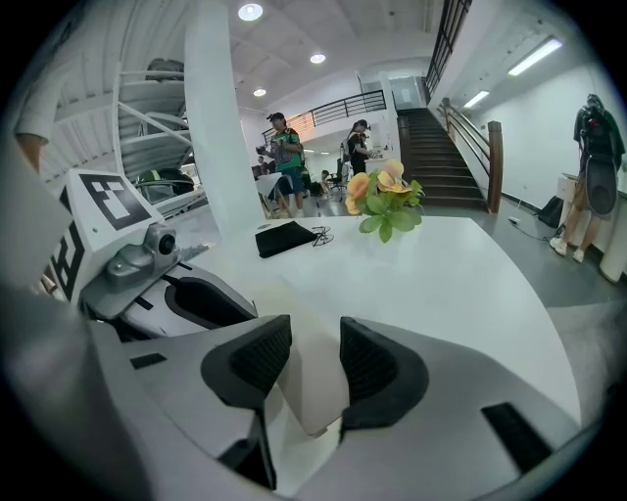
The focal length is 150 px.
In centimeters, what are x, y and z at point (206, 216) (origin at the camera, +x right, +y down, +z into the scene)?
(-85.5, -22.4, 99.1)

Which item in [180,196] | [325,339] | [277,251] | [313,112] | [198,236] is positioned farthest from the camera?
[313,112]

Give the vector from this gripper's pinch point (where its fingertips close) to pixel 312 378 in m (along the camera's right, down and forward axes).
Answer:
(0.003, 0.060, -0.006)

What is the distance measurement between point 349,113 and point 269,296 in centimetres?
660.1

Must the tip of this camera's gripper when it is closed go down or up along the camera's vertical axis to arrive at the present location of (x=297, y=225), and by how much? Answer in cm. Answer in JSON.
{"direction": "up", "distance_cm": 11.8}

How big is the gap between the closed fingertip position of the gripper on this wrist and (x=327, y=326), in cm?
5.7

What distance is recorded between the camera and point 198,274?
114mm

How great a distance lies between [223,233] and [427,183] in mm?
2831

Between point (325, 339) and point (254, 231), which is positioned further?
point (254, 231)

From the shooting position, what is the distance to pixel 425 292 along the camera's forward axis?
154mm

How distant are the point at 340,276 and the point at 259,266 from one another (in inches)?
6.88

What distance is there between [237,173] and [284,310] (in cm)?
88.4

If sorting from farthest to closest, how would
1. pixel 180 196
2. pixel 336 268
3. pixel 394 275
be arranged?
pixel 180 196, pixel 336 268, pixel 394 275

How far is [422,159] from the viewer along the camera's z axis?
2.259 meters

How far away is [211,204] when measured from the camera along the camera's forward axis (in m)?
0.794

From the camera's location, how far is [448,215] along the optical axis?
1485mm

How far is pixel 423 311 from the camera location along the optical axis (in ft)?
0.435

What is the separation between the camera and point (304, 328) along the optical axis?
15.1cm

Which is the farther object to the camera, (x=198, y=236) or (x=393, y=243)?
(x=198, y=236)

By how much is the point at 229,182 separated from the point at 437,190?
2.697 metres

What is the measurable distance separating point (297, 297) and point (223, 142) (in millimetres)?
939

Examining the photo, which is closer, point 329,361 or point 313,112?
point 329,361

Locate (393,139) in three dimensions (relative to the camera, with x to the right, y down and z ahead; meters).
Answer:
(1.059, -1.459, 1.645)

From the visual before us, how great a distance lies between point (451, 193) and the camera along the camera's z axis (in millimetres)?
1751

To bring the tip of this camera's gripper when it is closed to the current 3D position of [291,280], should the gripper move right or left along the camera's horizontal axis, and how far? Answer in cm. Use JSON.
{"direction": "left", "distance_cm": 3.3}

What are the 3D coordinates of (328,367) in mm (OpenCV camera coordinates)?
(11, 106, 108)

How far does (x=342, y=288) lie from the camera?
0.648 ft
